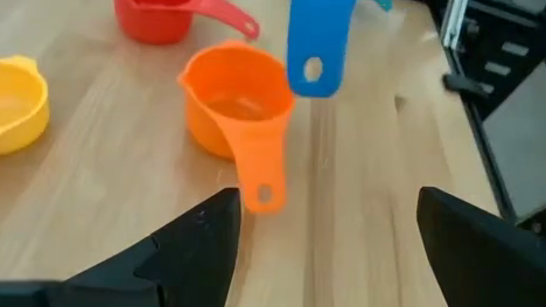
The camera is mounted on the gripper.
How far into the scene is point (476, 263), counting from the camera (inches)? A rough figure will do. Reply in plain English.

The z-distance from the camera to point (476, 263) is 3 inches.

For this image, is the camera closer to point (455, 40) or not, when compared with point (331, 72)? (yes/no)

no

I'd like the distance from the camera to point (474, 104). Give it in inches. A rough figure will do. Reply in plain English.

The scene depth at point (474, 104) is 17 inches.

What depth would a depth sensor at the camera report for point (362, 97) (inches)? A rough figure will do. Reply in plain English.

The range from the camera to point (362, 97) is 15 inches.

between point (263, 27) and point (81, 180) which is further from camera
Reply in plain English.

In this photo, of point (263, 27) and point (81, 180), the more distant one is point (263, 27).

